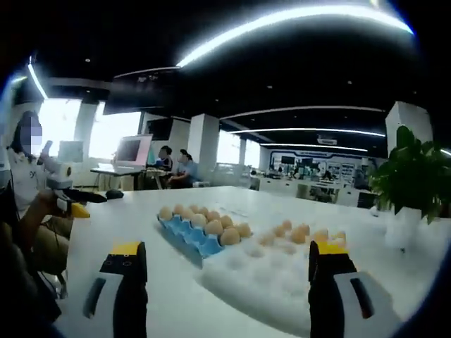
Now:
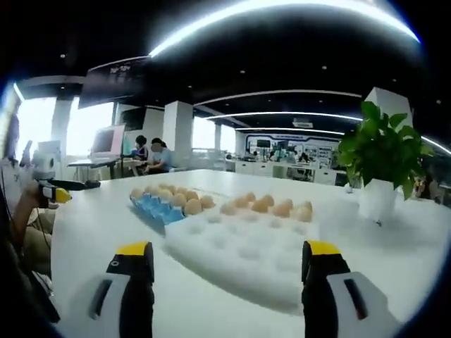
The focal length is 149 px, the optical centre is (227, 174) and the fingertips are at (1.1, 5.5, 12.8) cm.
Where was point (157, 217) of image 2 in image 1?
[191, 245]
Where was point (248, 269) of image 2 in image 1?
[285, 305]
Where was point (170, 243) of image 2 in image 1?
[209, 278]
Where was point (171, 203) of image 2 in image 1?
[205, 230]
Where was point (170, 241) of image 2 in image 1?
[208, 275]
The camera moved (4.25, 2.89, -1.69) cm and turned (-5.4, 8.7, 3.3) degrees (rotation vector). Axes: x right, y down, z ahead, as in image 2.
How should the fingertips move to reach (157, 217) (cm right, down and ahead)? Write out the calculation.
Same point in image 1: (191, 245)
Lens distortion: too large to triangulate
Depth: about 27.6 cm
Right of the camera: about -14.6 cm
Down from the camera: about 9.0 cm
Offset = (right, down, depth) - fingertips = (-14.6, 9.0, 27.6) - (1.1, 5.5, 12.8) = (-15.7, 3.5, 14.8) cm
Would closing now pinch that exact spot? no
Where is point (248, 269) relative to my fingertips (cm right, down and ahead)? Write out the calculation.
Same point in image 1: (285, 305)
Lens distortion: too large to triangulate
Depth: about 14.6 cm
Right of the camera: about 2.4 cm
Down from the camera: about 11.1 cm
Offset = (right, down, depth) - fingertips = (2.4, 11.1, 14.6) - (1.1, 5.5, 12.8) = (1.3, 5.6, 1.8) cm
Would closing now pinch that exact spot? no
